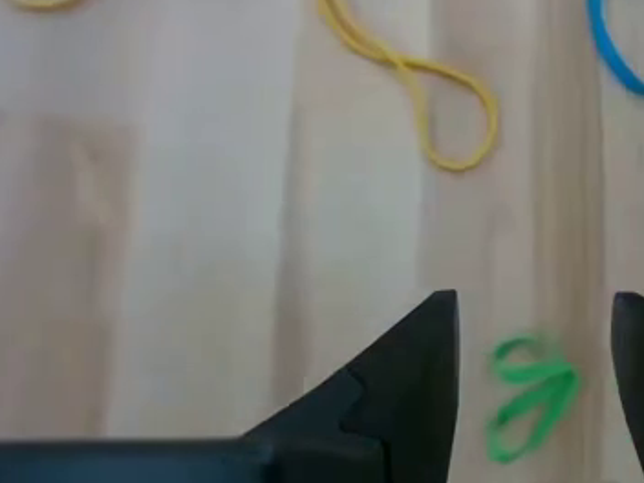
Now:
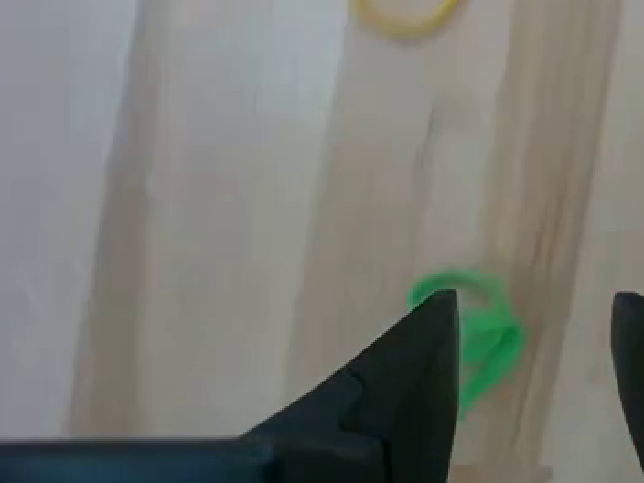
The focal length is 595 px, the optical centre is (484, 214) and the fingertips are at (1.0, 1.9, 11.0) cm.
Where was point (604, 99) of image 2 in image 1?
[602, 196]
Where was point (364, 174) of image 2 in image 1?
[448, 274]
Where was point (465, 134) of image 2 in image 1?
[512, 235]
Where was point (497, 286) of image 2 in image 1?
[549, 343]
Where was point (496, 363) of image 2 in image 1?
[560, 402]
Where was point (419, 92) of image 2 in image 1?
[477, 209]
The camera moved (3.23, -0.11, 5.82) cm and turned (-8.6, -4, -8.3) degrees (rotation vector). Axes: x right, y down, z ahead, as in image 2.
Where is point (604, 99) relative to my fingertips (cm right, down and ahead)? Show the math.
Match in image 1: (602, 196)
Lens distortion: small
With the camera's turn undone = (602, 196) rotated by (8.6, 4, 8.3) degrees = (656, 126)
Shift in x = 656 - 604 = 52 px
Pixels from centre = 656 - 484 = 172 px
Depth = (focal length × move right - pixels from centre × move ahead) / shift = (595 × 3.23 - 172 × 5.82) / 52 = (1921.85 - 1001.04) / 52 = 920.81 / 52 = 17.7 cm
Right of the camera = (x - centre x) × depth / focal length = (604 - 484) × 17.7 / 595 = 3.6 cm
Down from the camera = (y - centre y) × depth / focal length = (99 - 214) × 17.7 / 595 = -3.4 cm
From the fingertips = (right, down, depth) - fingertips = (3.6, -3.4, 17.7) - (1.0, 1.9, 11.0) = (2.6, -5.3, 6.7) cm
Between the fingers? no
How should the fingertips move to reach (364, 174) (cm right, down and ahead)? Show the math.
Match in image 1: (448, 274)
Lens distortion: small
With the camera's turn undone = (448, 274) rotated by (8.6, 4, 8.3) degrees = (488, 182)
Shift in x = 488 - 364 = 124 px
Pixels from centre = 488 - 484 = 4 px
Depth = (focal length × move right - pixels from centre × move ahead) / shift = (595 × 3.23 - 4 × 5.82) / 124 = (1921.85 - 23.28) / 124 = 1898.57 / 124 = 15.3 cm
Right of the camera = (x - centre x) × depth / focal length = (364 - 484) × 15.3 / 595 = -3.1 cm
Down from the camera = (y - centre y) × depth / focal length = (174 - 214) × 15.3 / 595 = -1.0 cm
From the fingertips = (right, down, depth) - fingertips = (-3.1, -1.0, 15.3) - (1.0, 1.9, 11.0) = (-4.1, -2.9, 4.3) cm
Between the fingers? no
